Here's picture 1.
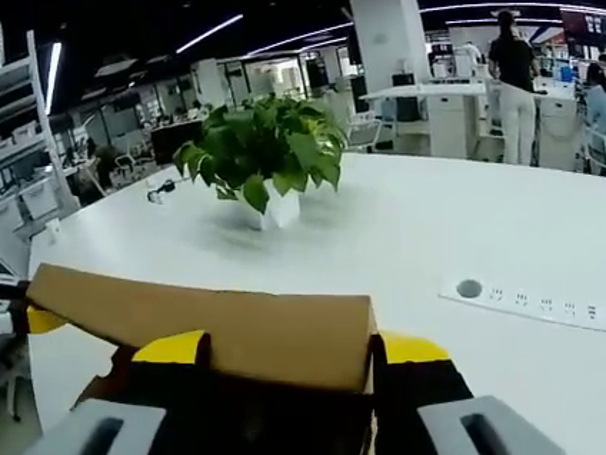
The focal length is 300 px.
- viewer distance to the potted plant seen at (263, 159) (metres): 0.570
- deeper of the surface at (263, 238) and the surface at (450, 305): surface at (263, 238)
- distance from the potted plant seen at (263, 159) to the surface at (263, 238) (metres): 0.185
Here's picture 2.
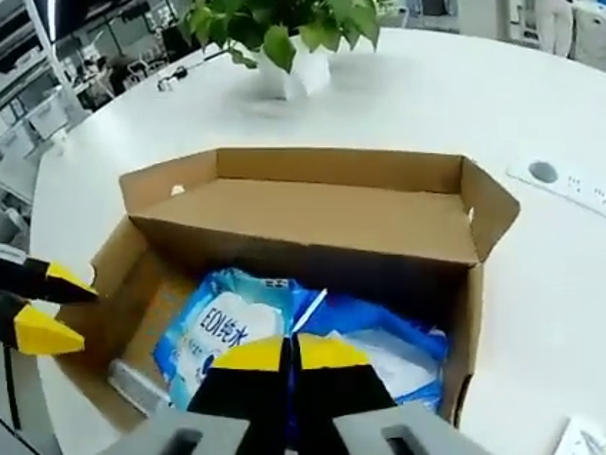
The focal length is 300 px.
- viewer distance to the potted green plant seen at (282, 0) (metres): 0.368
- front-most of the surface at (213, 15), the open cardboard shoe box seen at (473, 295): open cardboard shoe box seen at (473, 295)
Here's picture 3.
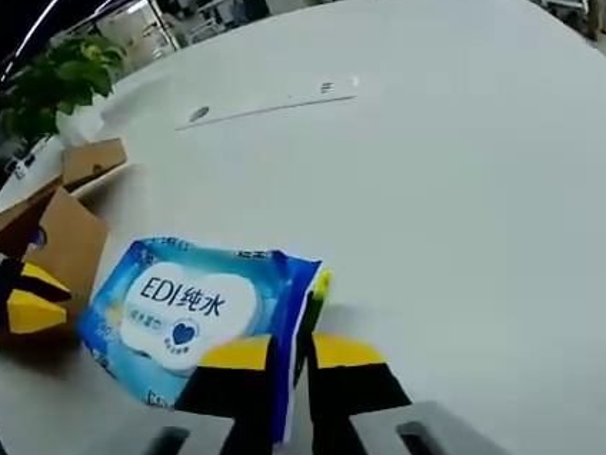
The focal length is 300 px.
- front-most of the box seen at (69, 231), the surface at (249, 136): box seen at (69, 231)
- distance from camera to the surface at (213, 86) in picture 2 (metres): 0.757
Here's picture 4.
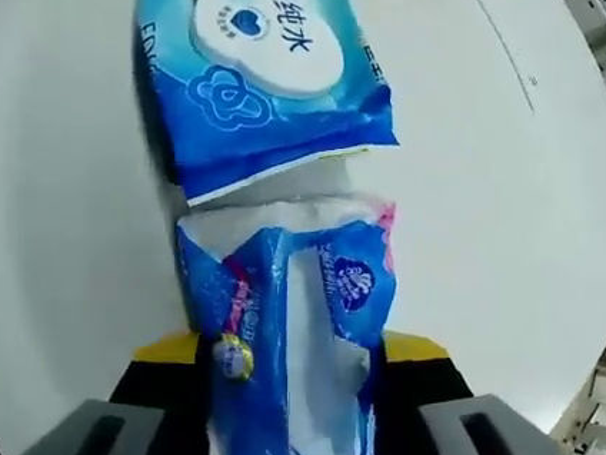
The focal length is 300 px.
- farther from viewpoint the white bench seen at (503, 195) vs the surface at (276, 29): white bench seen at (503, 195)
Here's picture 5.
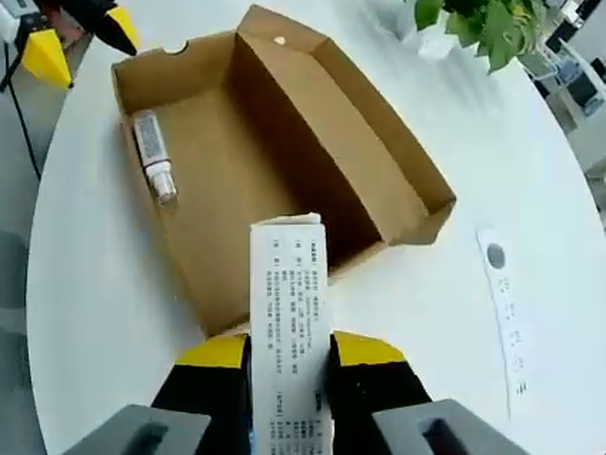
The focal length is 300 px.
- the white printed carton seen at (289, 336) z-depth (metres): 0.098
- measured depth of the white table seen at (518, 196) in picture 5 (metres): 0.435
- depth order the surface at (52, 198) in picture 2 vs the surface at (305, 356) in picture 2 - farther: surface at (52, 198) in picture 2
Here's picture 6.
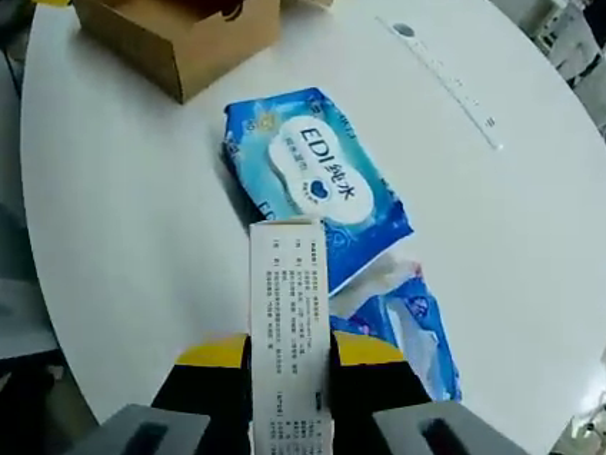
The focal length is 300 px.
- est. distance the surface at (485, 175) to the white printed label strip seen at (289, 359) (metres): 0.360
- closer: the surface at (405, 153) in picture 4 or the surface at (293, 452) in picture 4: surface at (293, 452) in picture 4
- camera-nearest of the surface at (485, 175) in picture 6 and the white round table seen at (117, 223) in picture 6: white round table seen at (117, 223) in picture 6
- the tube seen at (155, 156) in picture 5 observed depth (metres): 0.276
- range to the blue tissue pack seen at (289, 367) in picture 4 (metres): 0.096
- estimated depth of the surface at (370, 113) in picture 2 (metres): 0.444
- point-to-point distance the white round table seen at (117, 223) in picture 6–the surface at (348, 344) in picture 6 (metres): 0.237
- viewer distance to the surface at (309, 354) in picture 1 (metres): 0.107
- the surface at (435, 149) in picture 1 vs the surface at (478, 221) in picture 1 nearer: surface at (478, 221) in picture 1
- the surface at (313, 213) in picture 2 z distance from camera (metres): 0.236
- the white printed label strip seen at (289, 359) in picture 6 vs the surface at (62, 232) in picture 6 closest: white printed label strip seen at (289, 359) in picture 6
